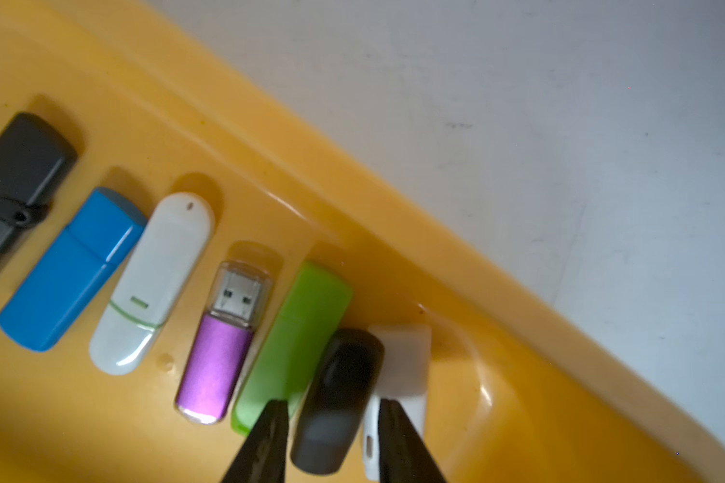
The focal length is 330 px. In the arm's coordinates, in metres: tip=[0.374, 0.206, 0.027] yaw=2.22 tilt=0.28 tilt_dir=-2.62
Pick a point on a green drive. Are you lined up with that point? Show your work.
Green drive: pixel (301, 321)
Going straight down, the gripper lands at: (324, 403)
Error right in the picture ~ -0.007 m
Error up in the picture ~ 0.023 m
Picture right, in the arm's axes = (cos(yaw), sin(yaw)) = (cos(2.22), sin(2.22)) = (-0.605, 0.797)
Picture up, in the arm's axes = (-sin(yaw), cos(yaw)) = (-0.797, -0.605)
Move = error right * picture right + error up * picture up = -0.007 * (-0.605, 0.797) + 0.023 * (-0.797, -0.605) = (-0.014, -0.019) m
Target = tip + move = (0.374, 0.206) + (-0.014, -0.019) = (0.360, 0.187) m
Length of the move = sqrt((-0.014)**2 + (-0.019)**2) = 0.024 m
Lined up (within 0.02 m)? 0.024 >= 0.02, so no
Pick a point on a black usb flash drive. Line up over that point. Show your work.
Black usb flash drive: pixel (337, 381)
Going straight down, the gripper lands at: (324, 403)
Error right in the picture ~ 0.004 m
Error up in the picture ~ 0.007 m
Picture right, in the arm's axes = (cos(yaw), sin(yaw)) = (cos(2.22), sin(2.22)) = (-0.605, 0.797)
Picture up, in the arm's axes = (-sin(yaw), cos(yaw)) = (-0.797, -0.605)
Move = error right * picture right + error up * picture up = 0.004 * (-0.605, 0.797) + 0.007 * (-0.797, -0.605) = (-0.008, -0.001) m
Target = tip + move = (0.374, 0.206) + (-0.008, -0.001) = (0.366, 0.205) m
Length of the move = sqrt((-0.008)**2 + (-0.001)**2) = 0.008 m
Lined up to begin with (within 0.02 m)? 0.008 < 0.02, so yes
